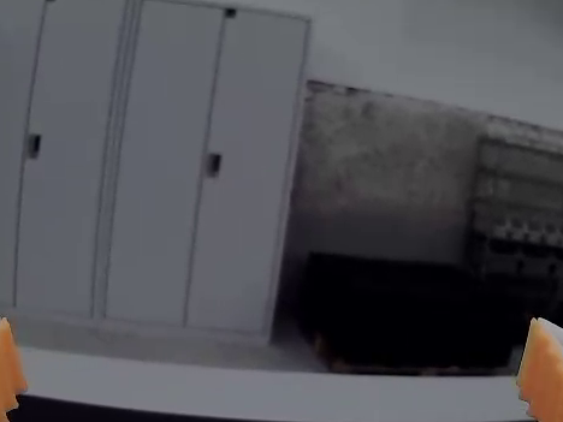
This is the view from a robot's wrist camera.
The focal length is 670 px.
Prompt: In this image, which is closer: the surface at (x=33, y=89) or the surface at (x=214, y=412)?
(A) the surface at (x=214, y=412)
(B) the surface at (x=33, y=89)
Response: (A) the surface at (x=214, y=412)

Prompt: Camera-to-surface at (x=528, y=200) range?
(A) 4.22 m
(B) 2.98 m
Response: (A) 4.22 m

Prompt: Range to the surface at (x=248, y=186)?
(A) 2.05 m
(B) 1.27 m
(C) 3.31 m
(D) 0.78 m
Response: (C) 3.31 m

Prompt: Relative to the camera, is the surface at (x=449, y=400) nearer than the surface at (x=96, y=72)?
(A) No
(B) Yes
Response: (B) Yes

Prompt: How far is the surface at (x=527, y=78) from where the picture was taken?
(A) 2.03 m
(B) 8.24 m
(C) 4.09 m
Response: (C) 4.09 m

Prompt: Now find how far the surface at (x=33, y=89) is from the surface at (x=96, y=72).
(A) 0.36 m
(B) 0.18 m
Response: (A) 0.36 m

